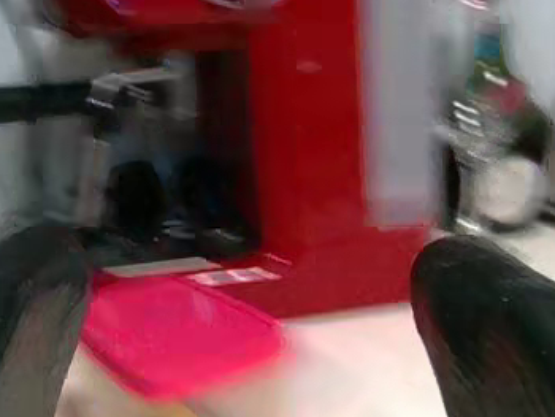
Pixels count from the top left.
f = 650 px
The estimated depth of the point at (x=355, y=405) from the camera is 0.314 m.
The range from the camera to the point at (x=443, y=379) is 0.094 m.
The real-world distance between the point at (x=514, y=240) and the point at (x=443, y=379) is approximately 0.497 m.
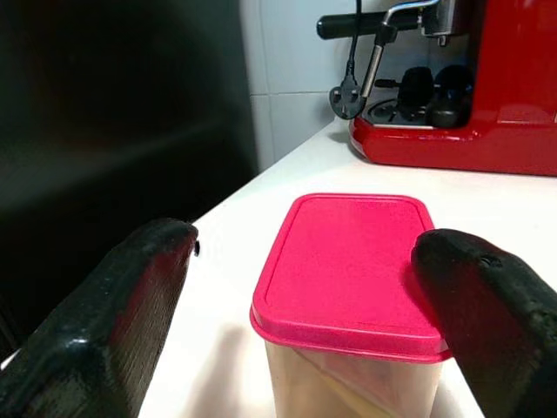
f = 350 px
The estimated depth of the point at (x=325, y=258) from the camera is 0.126 m.
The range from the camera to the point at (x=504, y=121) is 0.338 m.
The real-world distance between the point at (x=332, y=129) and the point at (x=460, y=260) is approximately 0.522 m.
